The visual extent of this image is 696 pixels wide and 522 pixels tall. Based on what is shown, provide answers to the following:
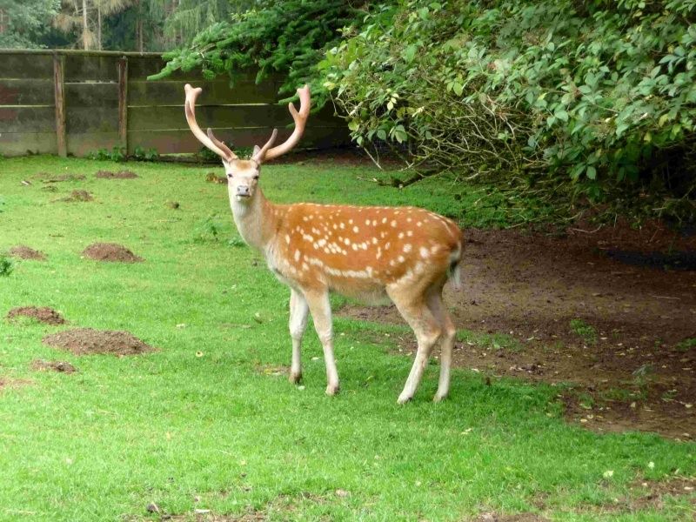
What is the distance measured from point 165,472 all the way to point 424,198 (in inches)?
386

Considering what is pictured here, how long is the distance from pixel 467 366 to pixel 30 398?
3.24m

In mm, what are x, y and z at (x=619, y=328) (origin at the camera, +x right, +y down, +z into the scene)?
(2328, 579, 9031)

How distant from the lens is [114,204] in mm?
13906

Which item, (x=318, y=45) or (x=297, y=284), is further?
(x=318, y=45)

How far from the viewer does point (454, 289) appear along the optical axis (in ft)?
34.2

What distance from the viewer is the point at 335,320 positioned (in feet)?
29.5

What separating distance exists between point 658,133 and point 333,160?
44.0 feet

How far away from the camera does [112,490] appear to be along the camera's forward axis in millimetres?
4820

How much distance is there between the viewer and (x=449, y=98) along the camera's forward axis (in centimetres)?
746

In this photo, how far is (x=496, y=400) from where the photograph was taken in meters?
6.79

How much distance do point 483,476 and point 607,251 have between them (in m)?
7.27

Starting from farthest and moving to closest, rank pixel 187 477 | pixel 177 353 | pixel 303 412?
pixel 177 353
pixel 303 412
pixel 187 477

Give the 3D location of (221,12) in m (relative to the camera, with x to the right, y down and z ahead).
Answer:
(-2.91, -5.70, 24.14)

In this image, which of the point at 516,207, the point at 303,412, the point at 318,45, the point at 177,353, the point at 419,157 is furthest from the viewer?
the point at 318,45

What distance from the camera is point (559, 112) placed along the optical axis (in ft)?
17.9

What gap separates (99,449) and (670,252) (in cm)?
782

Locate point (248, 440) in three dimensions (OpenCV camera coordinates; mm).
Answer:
(-543, 979, 5730)

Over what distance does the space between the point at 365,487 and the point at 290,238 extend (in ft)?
8.07

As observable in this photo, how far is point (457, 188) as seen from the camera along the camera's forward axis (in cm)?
1484

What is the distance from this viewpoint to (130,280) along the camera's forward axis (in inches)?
387

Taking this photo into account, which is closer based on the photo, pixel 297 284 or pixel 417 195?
pixel 297 284

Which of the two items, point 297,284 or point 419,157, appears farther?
point 419,157
